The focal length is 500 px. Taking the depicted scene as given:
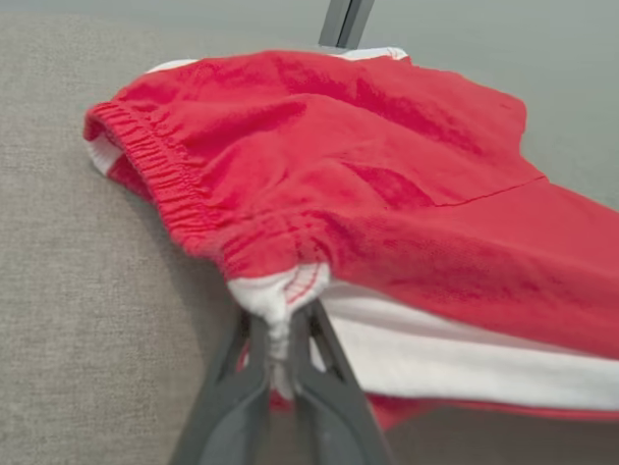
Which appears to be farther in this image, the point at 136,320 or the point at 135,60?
the point at 135,60

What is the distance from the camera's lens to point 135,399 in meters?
0.162

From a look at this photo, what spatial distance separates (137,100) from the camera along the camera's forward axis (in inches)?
9.20

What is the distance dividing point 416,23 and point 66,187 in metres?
0.686

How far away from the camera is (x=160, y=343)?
0.178m

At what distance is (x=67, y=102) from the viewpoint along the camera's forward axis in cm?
26.7

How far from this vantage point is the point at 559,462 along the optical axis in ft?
0.637

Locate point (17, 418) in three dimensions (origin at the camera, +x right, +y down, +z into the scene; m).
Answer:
(-0.091, 0.058, 0.147)

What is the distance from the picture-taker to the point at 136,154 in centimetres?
20.6

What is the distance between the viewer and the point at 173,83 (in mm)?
244

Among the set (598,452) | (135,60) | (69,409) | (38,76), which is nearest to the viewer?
(69,409)

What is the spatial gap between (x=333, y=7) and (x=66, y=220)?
618 mm

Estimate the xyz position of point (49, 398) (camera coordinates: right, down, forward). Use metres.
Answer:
(-0.084, 0.054, 0.154)

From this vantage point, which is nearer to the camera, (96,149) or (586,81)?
(96,149)

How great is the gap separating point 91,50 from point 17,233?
0.563 ft

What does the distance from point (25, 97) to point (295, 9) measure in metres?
0.520

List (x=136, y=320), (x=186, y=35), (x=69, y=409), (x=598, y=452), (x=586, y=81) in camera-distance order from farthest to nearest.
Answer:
1. (x=586, y=81)
2. (x=186, y=35)
3. (x=598, y=452)
4. (x=136, y=320)
5. (x=69, y=409)

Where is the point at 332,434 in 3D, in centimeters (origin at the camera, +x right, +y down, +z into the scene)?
(0.3, 2.9, 6.9)

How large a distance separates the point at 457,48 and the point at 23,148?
739mm

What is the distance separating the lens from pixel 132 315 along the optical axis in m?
0.183

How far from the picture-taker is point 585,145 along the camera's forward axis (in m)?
0.421

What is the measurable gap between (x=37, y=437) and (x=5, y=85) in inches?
8.03

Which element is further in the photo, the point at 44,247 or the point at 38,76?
the point at 38,76
